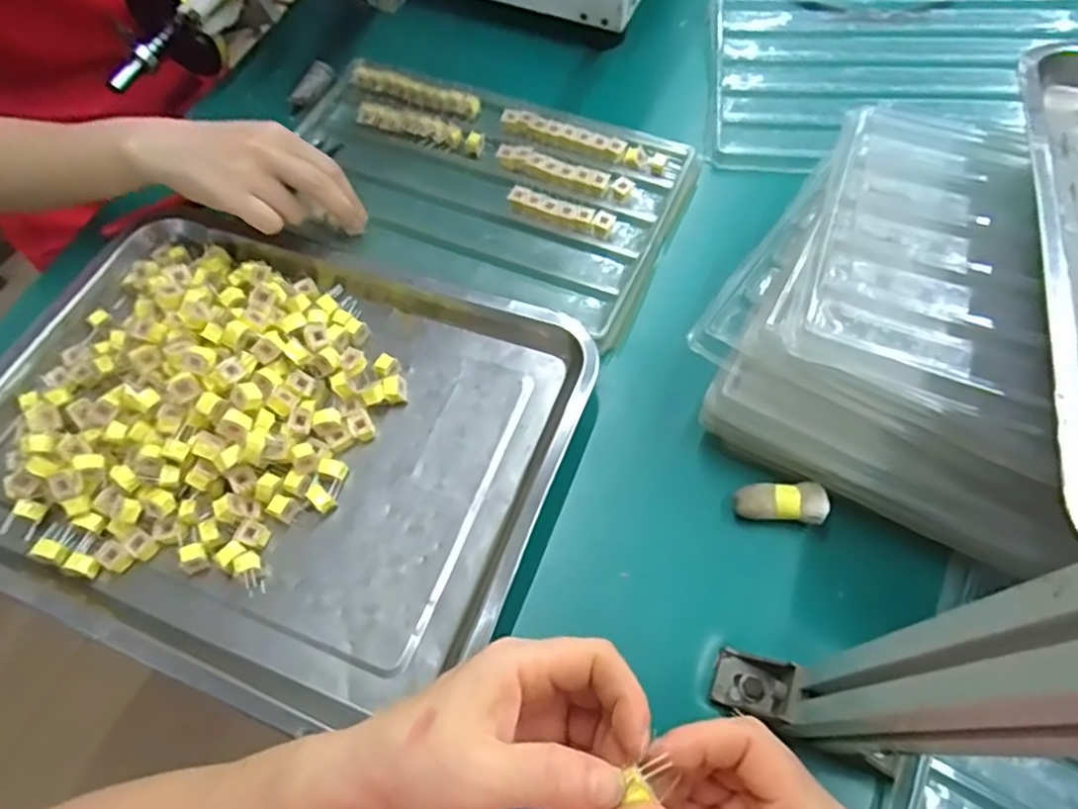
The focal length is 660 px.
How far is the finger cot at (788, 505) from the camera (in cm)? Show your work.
Edges: (733, 497), (830, 504)
True span ≈ 5.8 cm
Apparent span = √((830 − 733)² + (504 − 497)²) = 97 px
Distance = focal length × true span / apparent span = 660 × 5.8 / 97 = 39.5 cm
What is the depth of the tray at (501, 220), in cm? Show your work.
Edges: (304, 117), (659, 254)
True span ≈ 30.6 cm
Apparent span = √((659 − 304)² + (254 − 117)²) = 381 px
Distance = focal length × true span / apparent span = 660 × 30.6 / 381 = 53.0 cm
